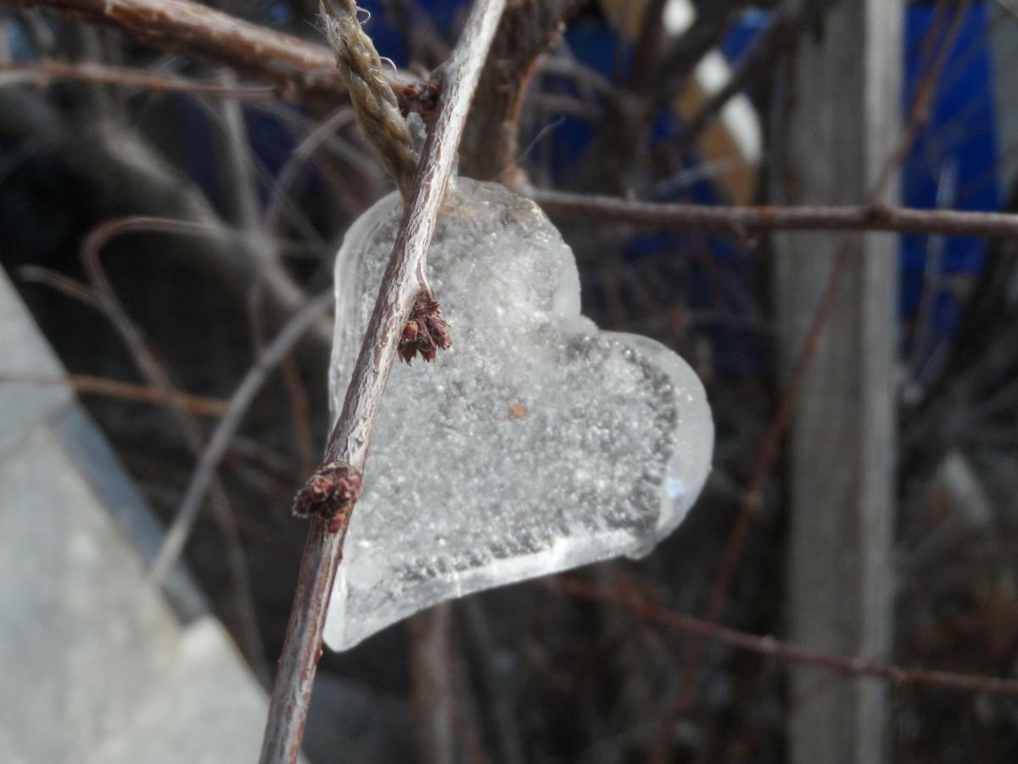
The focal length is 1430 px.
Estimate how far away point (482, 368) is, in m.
0.155
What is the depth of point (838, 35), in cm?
26.5
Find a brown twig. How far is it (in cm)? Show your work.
Position in the image: (179, 411)
Edges: (106, 224), (265, 671)
Span in the image = √((265 - 106)² + (671 - 224)²) = 474 px
Actual span ≈ 9.4 cm
Distance = focal length · actual span / span in the image = 1430 · 9.4 / 474 = 28.4 cm
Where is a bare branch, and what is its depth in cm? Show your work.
Position in the image: (229, 429)
Edges: (152, 575), (329, 291)
Span in the image = √((329 - 152)² + (575 - 291)²) = 335 px
Actual span ≈ 5.9 cm
Distance = focal length · actual span / span in the image = 1430 · 5.9 / 335 = 25.2 cm
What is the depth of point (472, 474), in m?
0.157
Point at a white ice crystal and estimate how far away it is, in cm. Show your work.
Position in the image: (504, 419)
Edges: (488, 587), (528, 199)
Span in the image = √((528 - 488)² + (587 - 199)²) = 390 px
Actual span ≈ 4.3 cm
Distance = focal length · actual span / span in the image = 1430 · 4.3 / 390 = 15.8 cm
